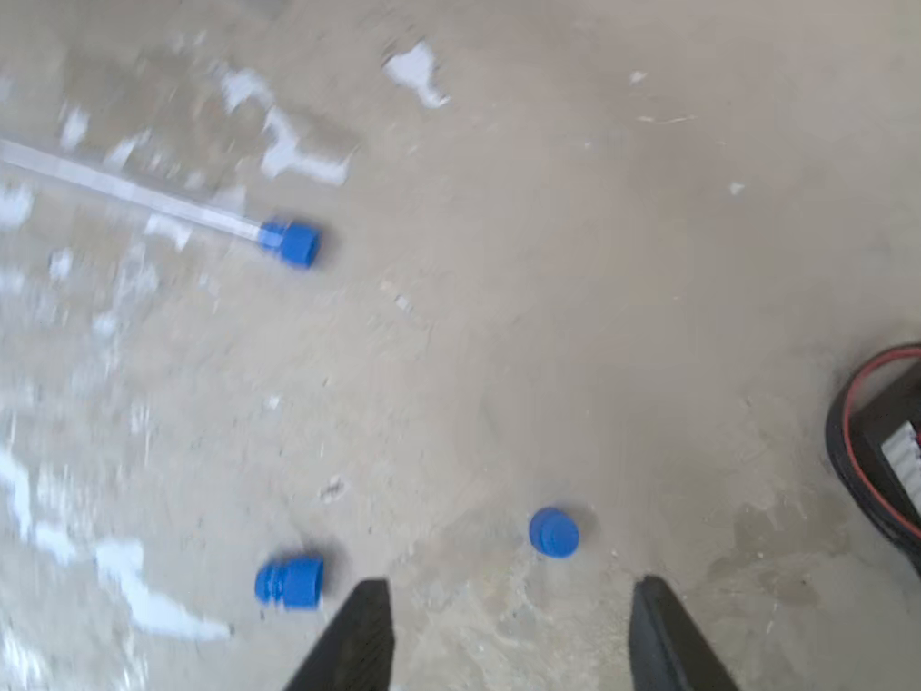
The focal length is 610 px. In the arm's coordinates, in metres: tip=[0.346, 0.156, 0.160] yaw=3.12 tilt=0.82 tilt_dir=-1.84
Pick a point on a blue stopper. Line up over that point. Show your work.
Blue stopper: pixel (291, 580)
Going straight down, the gripper lands at: (412, 539)
Error right in the image ≈ -0.042 m
Error up in the image ≈ -0.012 m
Image right, in the arm's axes = (cos(yaw), sin(yaw)) = (cos(3.12), sin(3.12)) = (-1.000, 0.022)
Image up, in the arm's axes = (-sin(yaw), cos(yaw)) = (-0.022, -1.000)
Move = error right * image right + error up * image up = -0.042 * (-1.000, 0.022) + (-0.012) * (-0.022, -1.000) = (0.042, 0.011) m
New position = tip + move = (0.346, 0.156) + (0.042, 0.011) = (0.388, 0.167) m
Distance to move = sqrt(0.042^2 + 0.011^2) = 0.043 m
Lined up before the move (within 0.02 m)? 0.043 >= 0.02, so no
